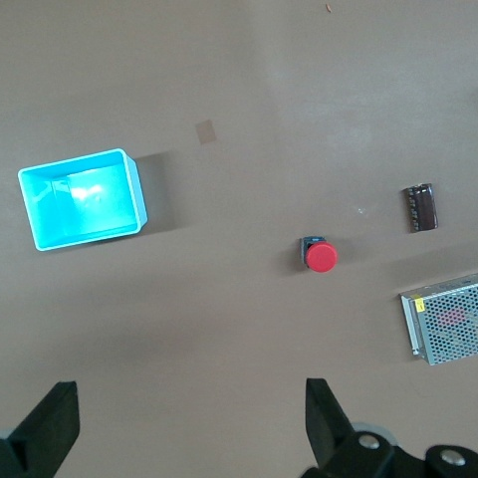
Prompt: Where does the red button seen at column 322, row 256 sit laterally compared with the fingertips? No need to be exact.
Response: 14 centimetres right.

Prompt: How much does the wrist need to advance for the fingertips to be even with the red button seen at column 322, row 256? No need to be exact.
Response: 32 centimetres.

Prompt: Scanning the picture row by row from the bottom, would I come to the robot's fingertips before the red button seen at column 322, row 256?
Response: Yes.

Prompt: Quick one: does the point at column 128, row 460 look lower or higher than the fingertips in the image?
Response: Lower.

